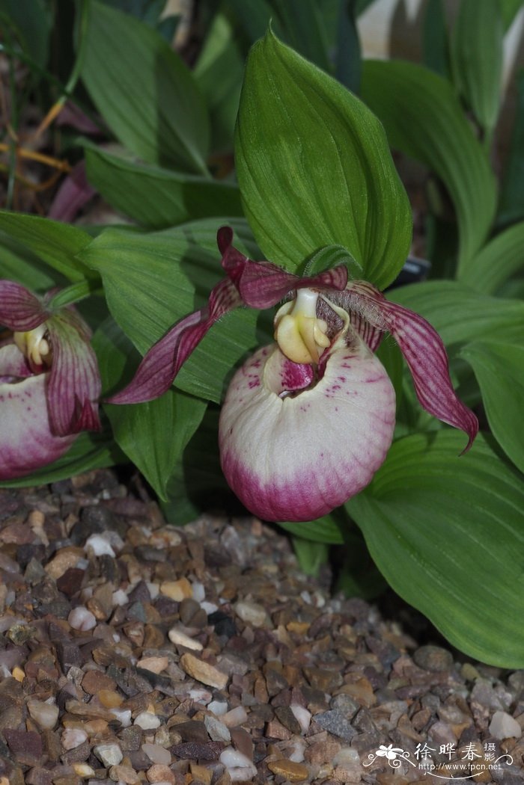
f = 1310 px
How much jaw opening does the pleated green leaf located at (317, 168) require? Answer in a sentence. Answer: I'd estimate 4.5 cm.
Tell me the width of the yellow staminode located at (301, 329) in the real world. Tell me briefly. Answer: Looks like 1.5 cm.
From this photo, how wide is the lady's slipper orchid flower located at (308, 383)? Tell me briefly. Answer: Approximately 9.4 cm.
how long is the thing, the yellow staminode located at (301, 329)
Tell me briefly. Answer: Roughly 2.1 cm at its longest.
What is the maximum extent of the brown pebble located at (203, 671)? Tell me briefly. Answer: Looks like 1.6 cm.
